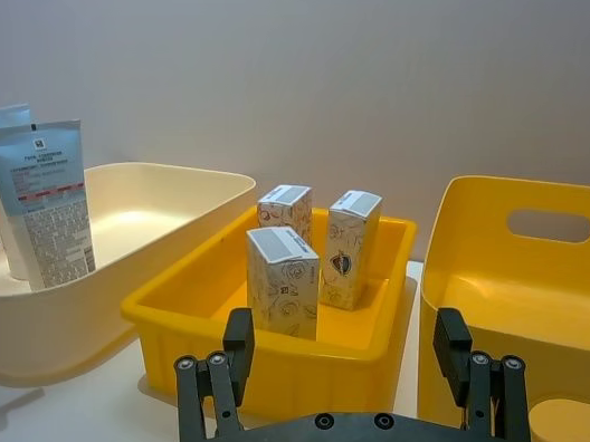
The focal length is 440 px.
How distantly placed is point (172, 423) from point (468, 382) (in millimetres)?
224

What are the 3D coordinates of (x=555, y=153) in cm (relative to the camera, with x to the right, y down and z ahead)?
(26.4, -6.9, 43.0)

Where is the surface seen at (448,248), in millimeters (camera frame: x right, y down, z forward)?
(159, 28, 445)

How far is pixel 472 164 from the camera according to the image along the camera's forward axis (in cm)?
46.6

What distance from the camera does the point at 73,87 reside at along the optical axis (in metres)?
0.660

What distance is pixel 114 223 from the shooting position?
631 millimetres

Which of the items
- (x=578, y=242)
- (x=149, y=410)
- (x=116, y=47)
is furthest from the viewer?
(x=116, y=47)

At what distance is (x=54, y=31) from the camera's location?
2.094 ft

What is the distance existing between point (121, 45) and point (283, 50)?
239 millimetres

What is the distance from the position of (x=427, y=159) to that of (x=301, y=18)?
21.0 cm

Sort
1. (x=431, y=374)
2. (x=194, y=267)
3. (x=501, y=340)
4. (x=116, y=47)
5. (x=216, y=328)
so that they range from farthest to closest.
(x=116, y=47)
(x=194, y=267)
(x=216, y=328)
(x=431, y=374)
(x=501, y=340)

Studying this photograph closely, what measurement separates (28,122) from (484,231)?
0.489 metres

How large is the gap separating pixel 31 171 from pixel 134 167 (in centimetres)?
29.7

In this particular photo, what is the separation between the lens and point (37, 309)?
11.98 inches

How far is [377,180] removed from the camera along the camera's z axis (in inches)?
20.34

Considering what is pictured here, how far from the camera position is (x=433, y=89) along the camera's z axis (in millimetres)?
459

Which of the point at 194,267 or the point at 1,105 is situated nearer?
the point at 194,267

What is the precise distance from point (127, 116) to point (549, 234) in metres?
0.564

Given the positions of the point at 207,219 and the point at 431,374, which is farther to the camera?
the point at 207,219

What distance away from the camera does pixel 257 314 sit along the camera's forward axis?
322 millimetres

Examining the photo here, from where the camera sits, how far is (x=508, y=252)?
1.475ft

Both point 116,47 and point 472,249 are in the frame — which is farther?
point 116,47

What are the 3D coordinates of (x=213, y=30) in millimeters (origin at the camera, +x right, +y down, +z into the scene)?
(-97, -229, 539)
